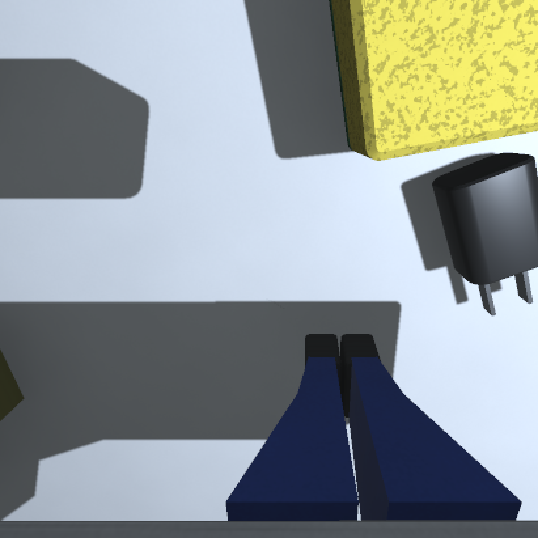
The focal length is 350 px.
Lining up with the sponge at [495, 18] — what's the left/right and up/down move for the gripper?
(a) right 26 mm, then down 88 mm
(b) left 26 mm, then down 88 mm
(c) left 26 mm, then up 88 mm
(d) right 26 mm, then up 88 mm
d
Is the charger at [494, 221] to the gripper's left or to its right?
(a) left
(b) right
b
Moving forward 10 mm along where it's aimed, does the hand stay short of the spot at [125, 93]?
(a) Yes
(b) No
a
